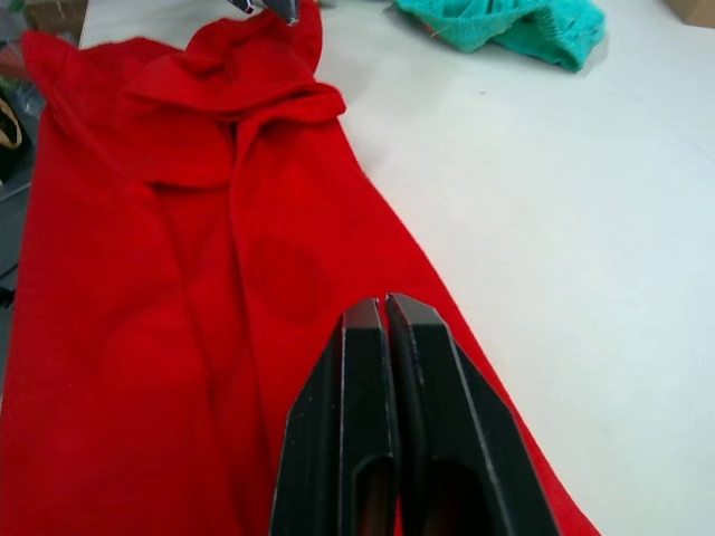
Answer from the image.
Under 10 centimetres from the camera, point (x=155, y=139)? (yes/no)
No
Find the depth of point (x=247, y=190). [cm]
20.5 centimetres, roughly.
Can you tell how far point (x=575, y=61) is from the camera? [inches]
Roughly 13.4 inches from the viewpoint.
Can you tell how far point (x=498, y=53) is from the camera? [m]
Somewhere near 0.355 metres.
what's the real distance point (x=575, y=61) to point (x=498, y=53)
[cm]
6.0 centimetres
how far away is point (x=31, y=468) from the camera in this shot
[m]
Somewhere near 0.126 metres.
